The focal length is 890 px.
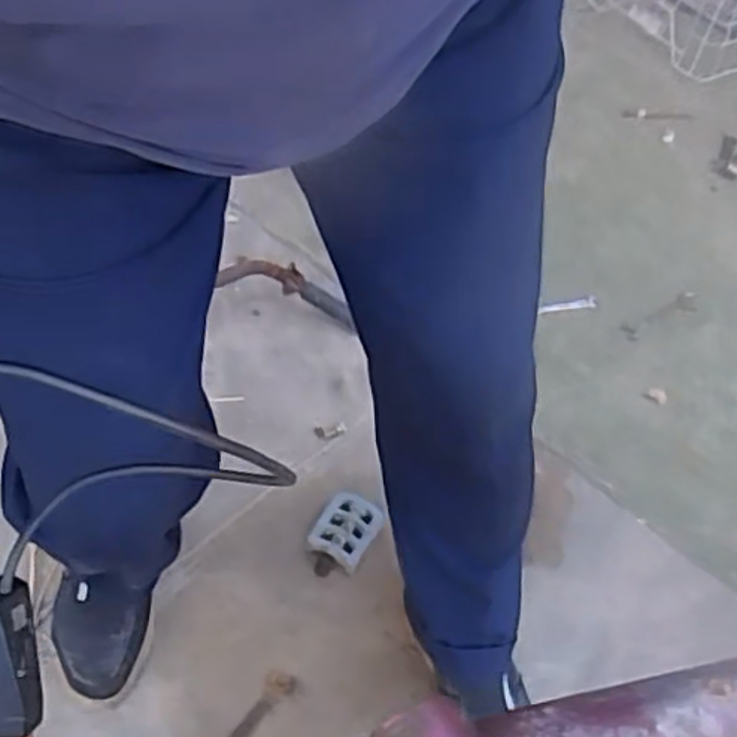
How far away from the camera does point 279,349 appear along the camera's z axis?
1236mm

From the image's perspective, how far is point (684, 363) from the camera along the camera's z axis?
134.3 cm

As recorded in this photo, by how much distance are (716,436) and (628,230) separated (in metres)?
0.422

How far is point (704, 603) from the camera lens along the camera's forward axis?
1.079 m

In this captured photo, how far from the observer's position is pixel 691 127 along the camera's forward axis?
168.3 cm

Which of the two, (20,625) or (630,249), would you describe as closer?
(20,625)

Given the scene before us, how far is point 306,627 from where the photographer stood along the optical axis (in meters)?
0.999

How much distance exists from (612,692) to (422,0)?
0.299 m

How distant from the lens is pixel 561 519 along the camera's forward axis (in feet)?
3.805

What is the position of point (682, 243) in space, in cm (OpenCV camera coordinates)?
(52.1, -20.5, 150.4)

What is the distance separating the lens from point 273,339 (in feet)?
4.053

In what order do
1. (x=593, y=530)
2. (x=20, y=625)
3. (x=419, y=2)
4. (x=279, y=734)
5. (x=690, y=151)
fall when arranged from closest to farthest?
(x=419, y=2), (x=20, y=625), (x=279, y=734), (x=593, y=530), (x=690, y=151)

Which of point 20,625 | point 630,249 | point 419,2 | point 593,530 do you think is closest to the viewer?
point 419,2

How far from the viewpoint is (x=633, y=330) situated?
4.477 ft

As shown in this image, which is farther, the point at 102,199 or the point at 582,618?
the point at 582,618

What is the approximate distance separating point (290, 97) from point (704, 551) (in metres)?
0.950

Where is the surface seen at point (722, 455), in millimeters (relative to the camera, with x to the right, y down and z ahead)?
(493, 122, 1240)

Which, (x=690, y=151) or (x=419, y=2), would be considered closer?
(x=419, y=2)

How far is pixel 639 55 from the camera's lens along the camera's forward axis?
5.781ft

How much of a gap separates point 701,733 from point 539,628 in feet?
2.231

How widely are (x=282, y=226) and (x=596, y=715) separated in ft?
3.410

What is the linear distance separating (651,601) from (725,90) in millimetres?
1119

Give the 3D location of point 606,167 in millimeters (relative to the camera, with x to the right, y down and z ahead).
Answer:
(418, -351, 1601)
